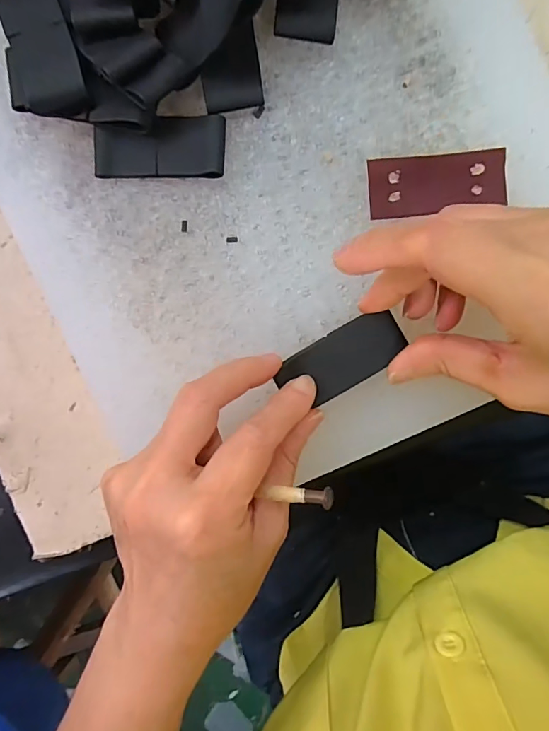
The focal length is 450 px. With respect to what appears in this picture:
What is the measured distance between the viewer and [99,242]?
0.716 feet

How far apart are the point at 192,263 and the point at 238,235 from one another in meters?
0.03

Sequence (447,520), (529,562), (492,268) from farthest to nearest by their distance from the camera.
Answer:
(447,520), (529,562), (492,268)

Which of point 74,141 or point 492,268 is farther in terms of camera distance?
point 74,141

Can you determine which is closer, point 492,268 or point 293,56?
point 492,268

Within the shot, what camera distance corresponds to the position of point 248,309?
21.6 centimetres

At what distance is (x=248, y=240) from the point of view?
0.699 ft

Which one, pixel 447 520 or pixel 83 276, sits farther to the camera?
pixel 447 520

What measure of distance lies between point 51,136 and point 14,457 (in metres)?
0.17

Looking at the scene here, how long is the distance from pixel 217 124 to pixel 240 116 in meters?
0.01

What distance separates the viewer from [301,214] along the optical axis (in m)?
0.21

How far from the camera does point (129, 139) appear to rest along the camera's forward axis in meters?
0.21

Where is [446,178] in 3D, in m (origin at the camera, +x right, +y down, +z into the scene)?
(0.078, -0.085, 0.203)

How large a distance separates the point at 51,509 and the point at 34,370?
0.257 feet

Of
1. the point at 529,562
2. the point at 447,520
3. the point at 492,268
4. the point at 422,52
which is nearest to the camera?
the point at 492,268

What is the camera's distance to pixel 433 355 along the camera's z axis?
0.621 ft

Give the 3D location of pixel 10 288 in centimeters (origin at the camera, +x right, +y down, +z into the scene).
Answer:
(-14.4, -4.2, 24.4)

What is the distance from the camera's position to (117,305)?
219 millimetres

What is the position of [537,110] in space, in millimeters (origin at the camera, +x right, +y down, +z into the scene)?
(117, -113, 198)

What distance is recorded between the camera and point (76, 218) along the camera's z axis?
0.717ft

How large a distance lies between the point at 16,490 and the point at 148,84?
0.22 metres

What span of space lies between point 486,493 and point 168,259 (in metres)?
0.27

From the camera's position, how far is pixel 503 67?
0.655ft
